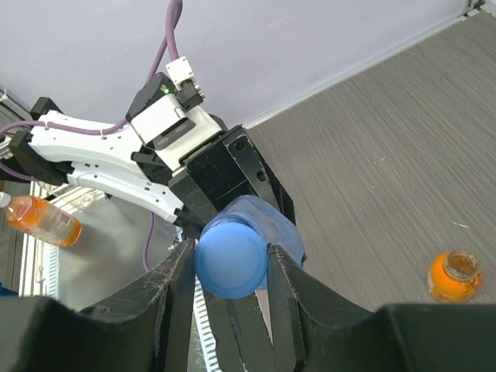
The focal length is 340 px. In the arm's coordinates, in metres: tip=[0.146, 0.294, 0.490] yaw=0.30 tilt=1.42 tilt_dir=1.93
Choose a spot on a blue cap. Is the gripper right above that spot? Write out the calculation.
Blue cap: at (231, 253)
Where the gripper would land: (232, 248)
Error right in the image ≈ 0.003 m
Error up in the image ≈ -0.007 m
Image right, in the arm's axes = (cos(yaw), sin(yaw)) = (cos(0.30), sin(0.30)) = (0.955, 0.296)
Image up, in the arm's axes = (-sin(yaw), cos(yaw)) = (-0.296, 0.955)
Move = error right * image right + error up * image up = 0.003 * (0.955, 0.296) + (-0.007) * (-0.296, 0.955) = (0.005, -0.006) m
Target = tip + move = (0.146, 0.294) + (0.005, -0.006) = (0.151, 0.288) m
Length of the move = sqrt(0.005^2 + (-0.006)^2) = 0.008 m
Lined up (within 0.02 m)? 0.008 < 0.02, so yes
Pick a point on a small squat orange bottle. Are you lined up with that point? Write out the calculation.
Small squat orange bottle: at (454, 280)
Where the gripper would land: (232, 248)
Error right in the image ≈ 0.171 m
Error up in the image ≈ 0.086 m (measured parallel to the ground, though from here the point appears below the landing spot)
Image right, in the arm's axes = (cos(yaw), sin(yaw)) = (cos(0.30), sin(0.30)) = (0.955, 0.296)
Image up, in the arm's axes = (-sin(yaw), cos(yaw)) = (-0.296, 0.955)
Move = error right * image right + error up * image up = 0.171 * (0.955, 0.296) + 0.086 * (-0.296, 0.955) = (0.138, 0.133) m
Target = tip + move = (0.146, 0.294) + (0.138, 0.133) = (0.284, 0.427) m
Length of the move = sqrt(0.138^2 + 0.133^2) = 0.192 m
Lined up (within 0.02 m)? 0.192 >= 0.02, so no
